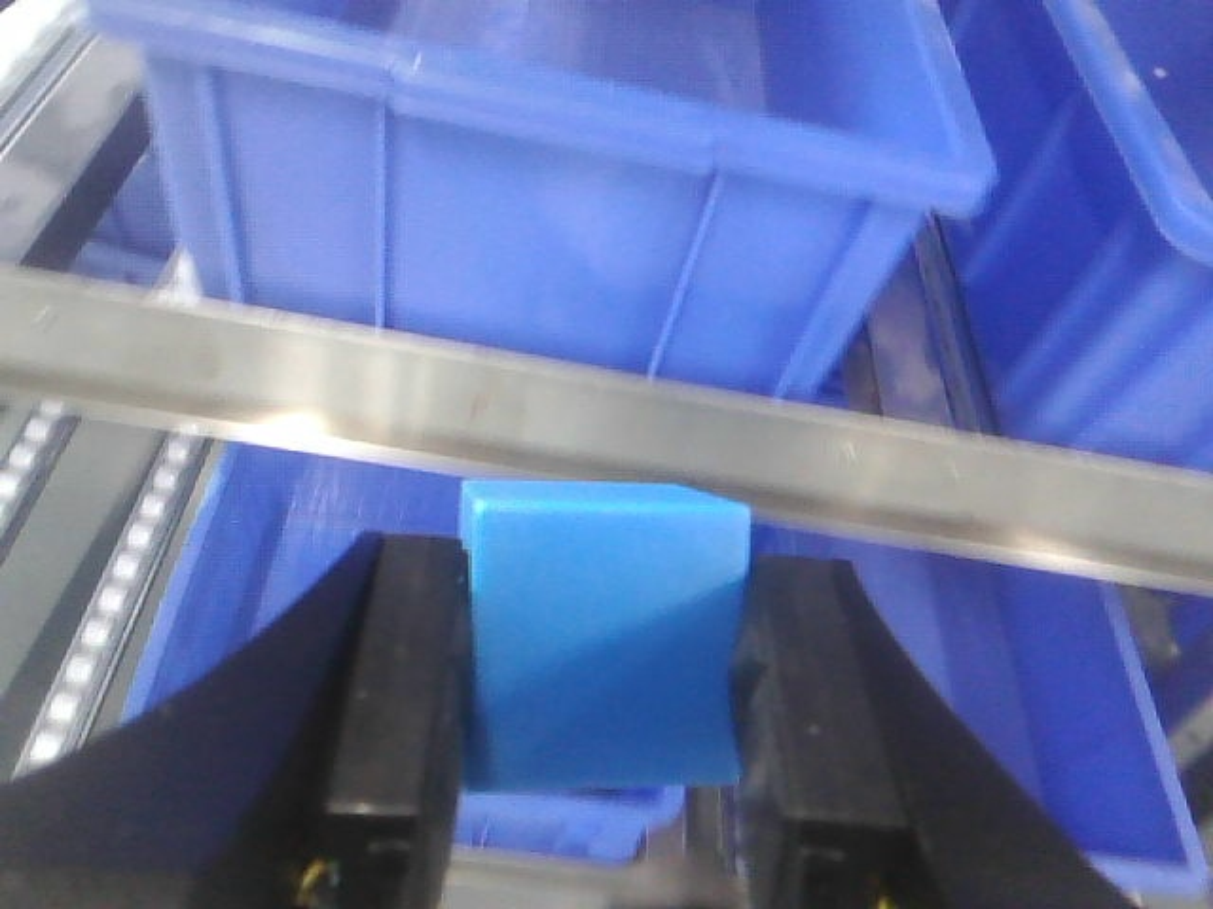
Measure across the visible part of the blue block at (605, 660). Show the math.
True size: about 3.8 cm
Edges: (605, 483), (605, 788)
Apparent size = 788 - 483 = 305 px
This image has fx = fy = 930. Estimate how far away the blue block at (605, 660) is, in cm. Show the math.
Distance = focal length * true size / apparent size = 930 * 3.8 / 305 = 11.6 cm
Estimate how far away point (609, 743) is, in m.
0.117
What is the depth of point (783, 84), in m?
0.627
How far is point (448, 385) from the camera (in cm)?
46.3
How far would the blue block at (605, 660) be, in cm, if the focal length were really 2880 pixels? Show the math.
Distance = focal length * true size / apparent size = 2880 * 3.8 / 305 = 35.9 cm
